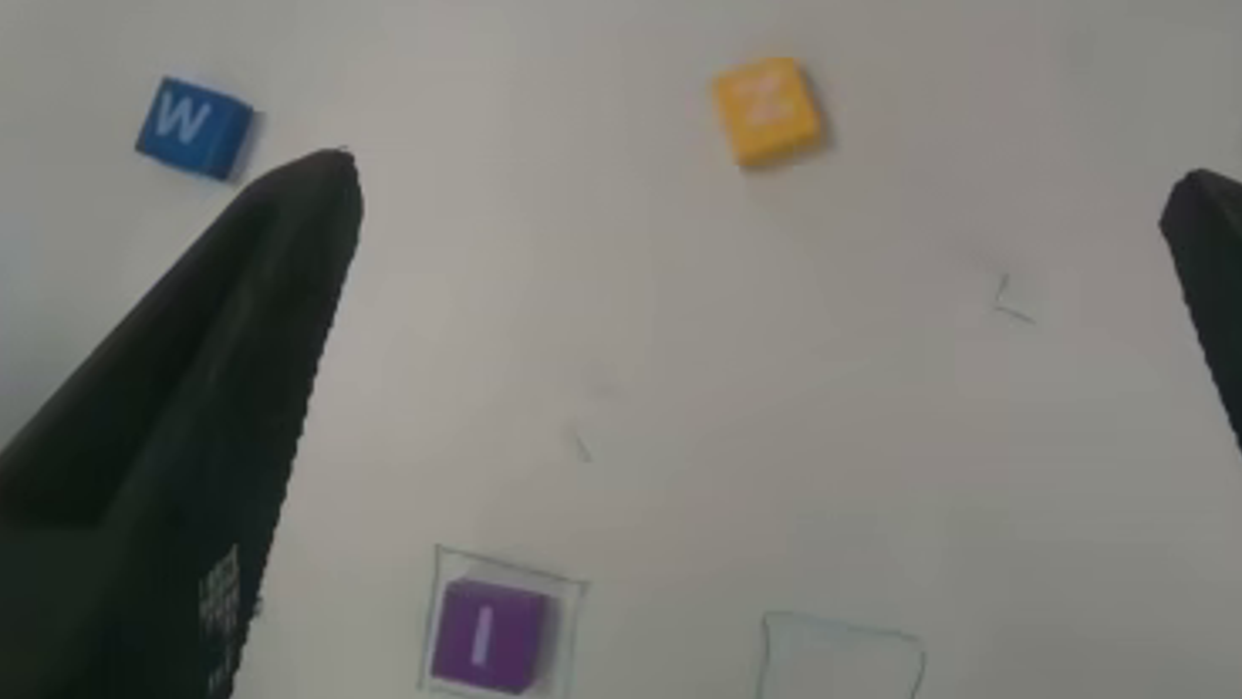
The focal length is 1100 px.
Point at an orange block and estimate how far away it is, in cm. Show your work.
Location: (764, 99)
Endpoints: (752, 67), (783, 152)
Apparent size = sqrt((783 - 752)**2 + (152 - 67)**2) = 90 px
Physical size ~ 3.1 cm
Distance from the camera = focal length * physical size / apparent size = 1100 * 3.1 / 90 = 37.9 cm
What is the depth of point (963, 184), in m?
0.365
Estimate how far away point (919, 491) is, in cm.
34.9
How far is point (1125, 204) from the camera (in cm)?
35.8
